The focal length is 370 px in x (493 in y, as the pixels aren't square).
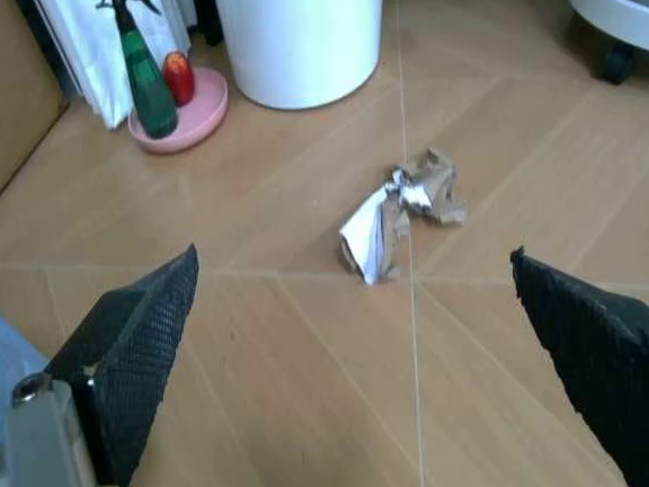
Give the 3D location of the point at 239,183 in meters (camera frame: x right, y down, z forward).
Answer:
(-0.155, -0.082, 0.657)

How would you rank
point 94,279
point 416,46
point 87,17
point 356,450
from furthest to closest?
point 416,46 → point 87,17 → point 94,279 → point 356,450

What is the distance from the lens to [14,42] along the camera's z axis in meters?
0.710

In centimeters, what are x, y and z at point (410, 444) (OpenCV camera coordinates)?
(9.7, 17.0, 40.4)

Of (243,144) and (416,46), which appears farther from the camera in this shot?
(416,46)

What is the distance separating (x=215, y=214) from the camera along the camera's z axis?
0.621 meters

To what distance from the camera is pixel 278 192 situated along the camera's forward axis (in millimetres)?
637

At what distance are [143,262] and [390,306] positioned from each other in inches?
15.62

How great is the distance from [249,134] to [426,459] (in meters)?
0.548

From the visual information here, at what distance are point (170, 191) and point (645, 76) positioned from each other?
92.5cm

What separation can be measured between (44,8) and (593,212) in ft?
3.400

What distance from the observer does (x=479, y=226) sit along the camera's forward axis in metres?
0.559

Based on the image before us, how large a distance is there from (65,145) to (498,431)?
2.958 feet

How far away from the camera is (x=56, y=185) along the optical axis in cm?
70.3

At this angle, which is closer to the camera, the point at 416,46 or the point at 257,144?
the point at 257,144

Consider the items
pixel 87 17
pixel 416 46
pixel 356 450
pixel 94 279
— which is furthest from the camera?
pixel 416 46

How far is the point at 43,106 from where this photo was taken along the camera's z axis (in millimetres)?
777

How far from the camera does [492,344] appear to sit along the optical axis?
45.8 cm

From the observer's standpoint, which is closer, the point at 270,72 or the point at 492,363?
the point at 492,363

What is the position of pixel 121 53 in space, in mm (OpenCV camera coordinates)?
(-419, -293, 734)

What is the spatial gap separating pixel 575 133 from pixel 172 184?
0.733m

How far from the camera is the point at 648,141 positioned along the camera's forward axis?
62.2 centimetres

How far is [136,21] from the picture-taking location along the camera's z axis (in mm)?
695
